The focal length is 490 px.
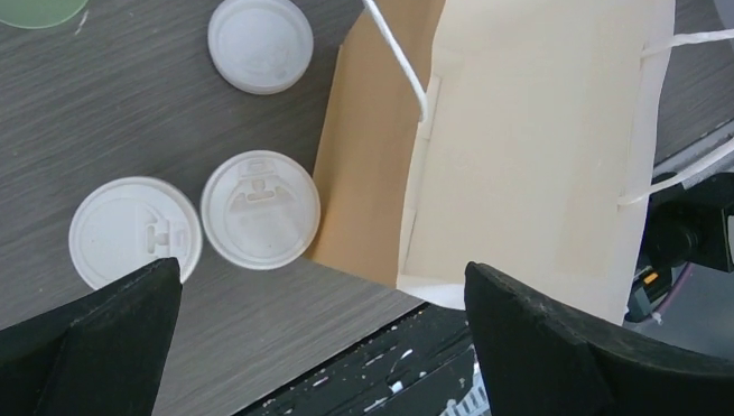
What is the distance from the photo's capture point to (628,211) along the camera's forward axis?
0.825 ft

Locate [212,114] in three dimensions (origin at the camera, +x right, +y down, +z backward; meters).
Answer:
(-0.143, -0.086, -0.438)

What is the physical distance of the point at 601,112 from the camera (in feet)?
0.910

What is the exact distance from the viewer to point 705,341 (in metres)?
0.600

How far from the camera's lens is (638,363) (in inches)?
2.88

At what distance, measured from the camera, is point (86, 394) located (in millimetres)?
89

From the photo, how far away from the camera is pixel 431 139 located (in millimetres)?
484

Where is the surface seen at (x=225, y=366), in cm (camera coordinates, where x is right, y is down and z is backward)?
(-13.0, 14.5, -43.3)

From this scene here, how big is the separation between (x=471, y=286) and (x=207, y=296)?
338 millimetres

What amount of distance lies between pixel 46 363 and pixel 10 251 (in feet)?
1.293

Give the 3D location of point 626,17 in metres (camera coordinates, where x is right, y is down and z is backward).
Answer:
(0.138, -0.102, -0.270)

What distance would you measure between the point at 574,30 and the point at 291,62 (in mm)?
229

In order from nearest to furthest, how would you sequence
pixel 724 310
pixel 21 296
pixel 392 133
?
pixel 392 133 < pixel 21 296 < pixel 724 310

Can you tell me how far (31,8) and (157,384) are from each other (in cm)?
37.6

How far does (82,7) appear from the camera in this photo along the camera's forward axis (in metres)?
0.405

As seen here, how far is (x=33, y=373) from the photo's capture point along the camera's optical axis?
0.236 ft

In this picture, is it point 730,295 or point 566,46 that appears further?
point 730,295

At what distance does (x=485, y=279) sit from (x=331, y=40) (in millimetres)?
394

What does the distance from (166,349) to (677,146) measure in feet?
2.101

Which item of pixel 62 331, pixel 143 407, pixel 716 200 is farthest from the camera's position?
pixel 716 200

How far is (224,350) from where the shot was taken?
433 millimetres

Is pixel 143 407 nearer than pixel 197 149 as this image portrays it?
Yes

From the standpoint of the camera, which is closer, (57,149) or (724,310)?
(57,149)
